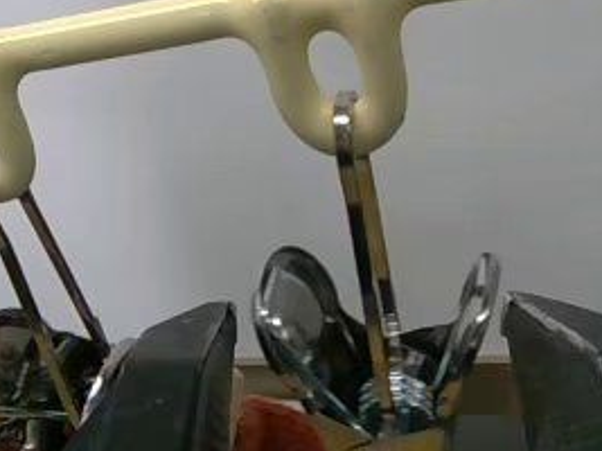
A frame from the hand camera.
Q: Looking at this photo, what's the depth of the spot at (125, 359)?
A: Looks like 8.3 cm.
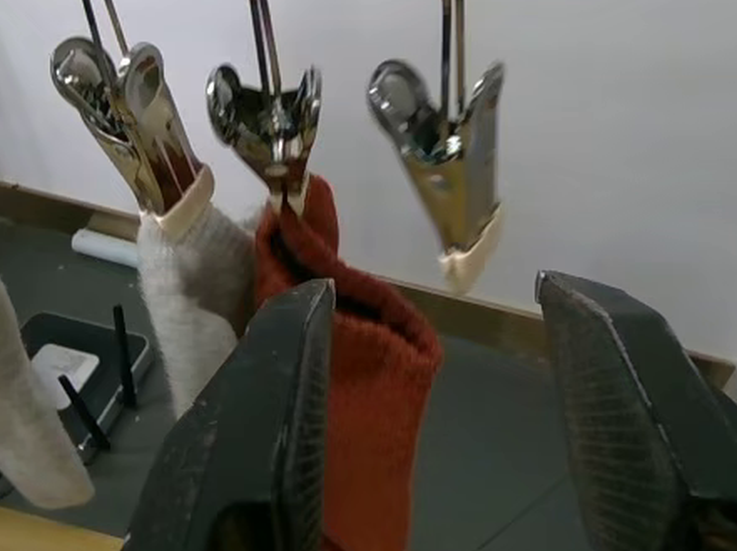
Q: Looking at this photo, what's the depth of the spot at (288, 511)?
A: Looks like 6.3 cm.
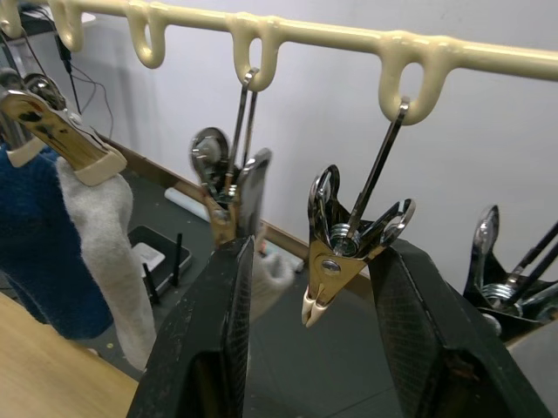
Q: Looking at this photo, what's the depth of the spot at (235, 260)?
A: Looks like 8.2 cm.
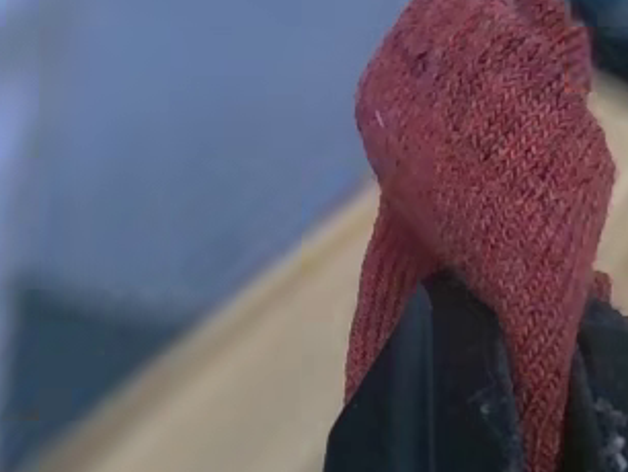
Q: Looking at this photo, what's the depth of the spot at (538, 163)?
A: Looks like 7.7 cm.
